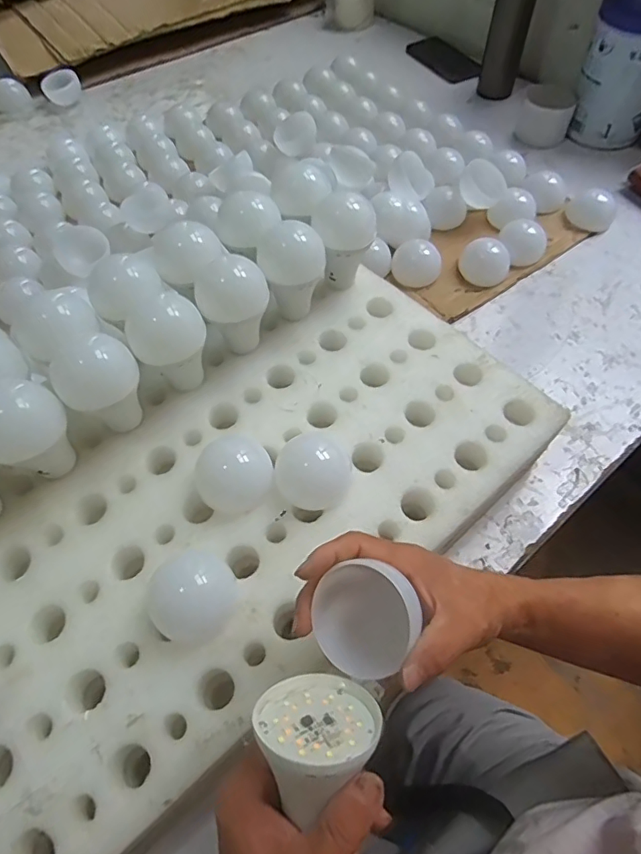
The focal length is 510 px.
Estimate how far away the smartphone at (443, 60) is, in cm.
101.4
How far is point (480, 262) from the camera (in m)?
0.655
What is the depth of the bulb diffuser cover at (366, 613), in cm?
31.0
